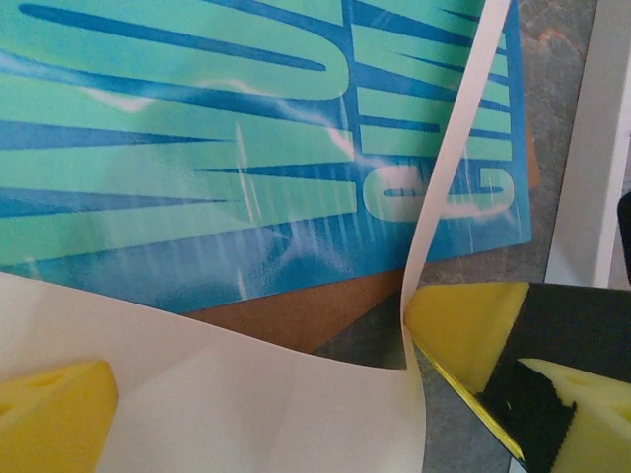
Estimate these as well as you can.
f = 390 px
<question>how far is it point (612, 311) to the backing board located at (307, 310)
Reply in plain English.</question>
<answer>Going straight from point (612, 311) to the backing board located at (307, 310) covers 3.3 inches.</answer>
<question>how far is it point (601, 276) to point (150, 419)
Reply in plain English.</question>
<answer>Going straight from point (601, 276) to point (150, 419) covers 9.2 inches.</answer>
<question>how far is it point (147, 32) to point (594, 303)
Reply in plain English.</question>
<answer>Going straight from point (147, 32) to point (594, 303) covers 5.3 inches.</answer>
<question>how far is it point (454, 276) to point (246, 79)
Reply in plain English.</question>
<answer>Going straight from point (454, 276) to point (246, 79) covers 4.8 inches.</answer>
